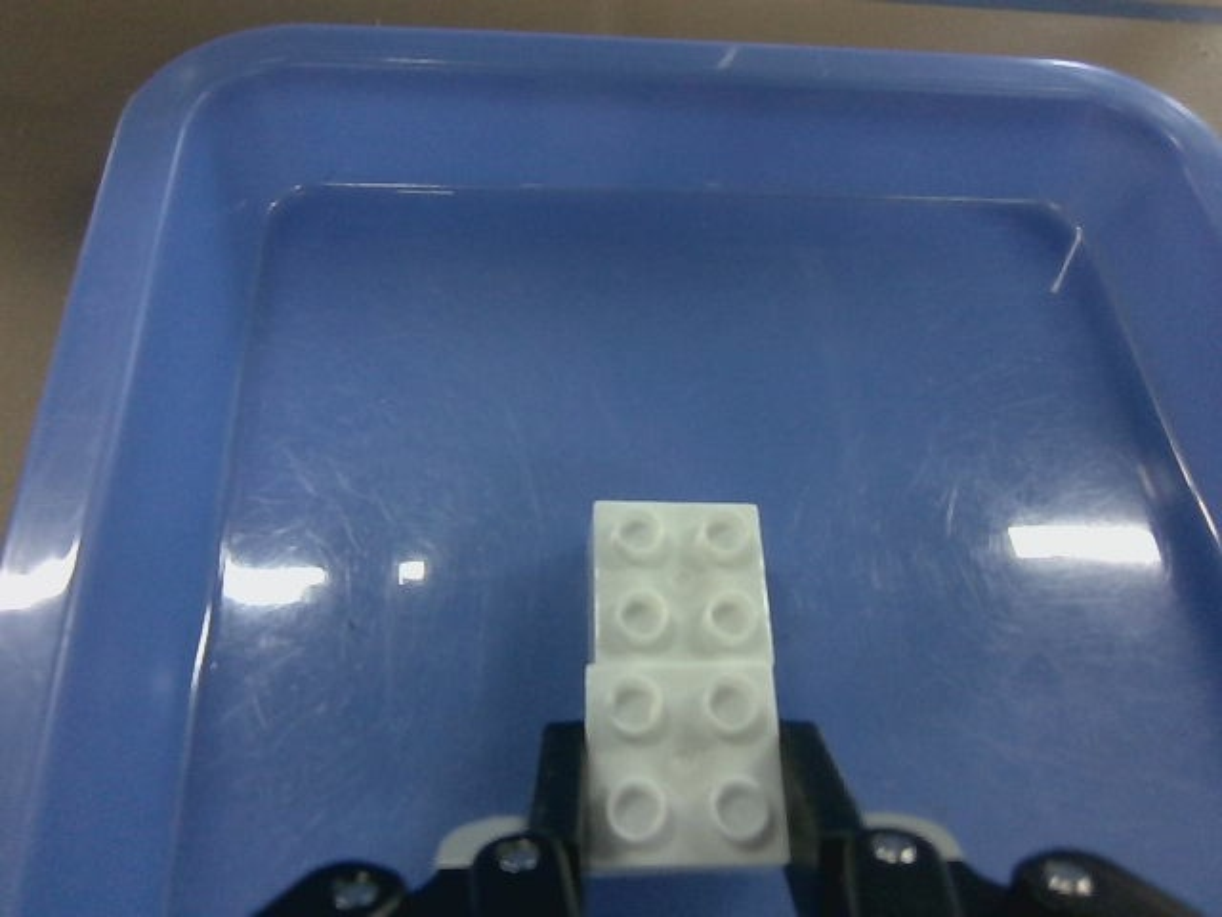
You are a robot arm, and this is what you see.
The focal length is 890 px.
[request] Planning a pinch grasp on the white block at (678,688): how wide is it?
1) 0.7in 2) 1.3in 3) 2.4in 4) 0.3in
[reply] 2) 1.3in
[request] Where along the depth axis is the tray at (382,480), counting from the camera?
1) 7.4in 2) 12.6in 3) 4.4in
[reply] 1) 7.4in
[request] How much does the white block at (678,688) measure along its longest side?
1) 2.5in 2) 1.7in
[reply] 1) 2.5in
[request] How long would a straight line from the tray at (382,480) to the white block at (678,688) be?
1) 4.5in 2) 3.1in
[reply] 2) 3.1in
